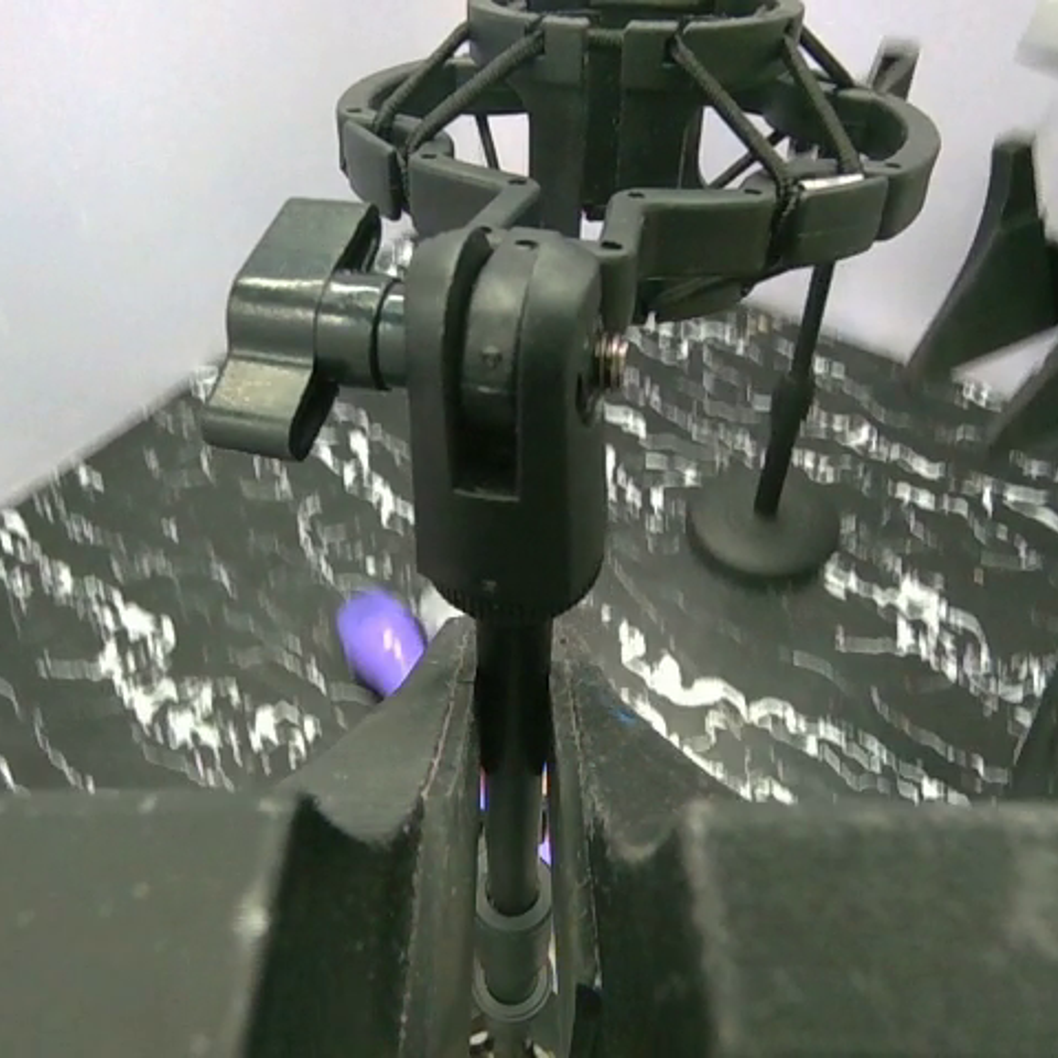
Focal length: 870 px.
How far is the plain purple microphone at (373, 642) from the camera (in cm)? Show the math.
Actual size ≈ 4.9 cm
Edge pixels: (351, 665), (408, 609)
Size in pixels = √((408 − 351)² + (665 − 609)²) = 80 px
Distance from the camera = focal length × actual size / size in pixels = 870 × 4.9 / 80 = 53.3 cm
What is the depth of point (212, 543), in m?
0.649
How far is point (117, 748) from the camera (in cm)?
54.2
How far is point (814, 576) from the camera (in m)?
0.607
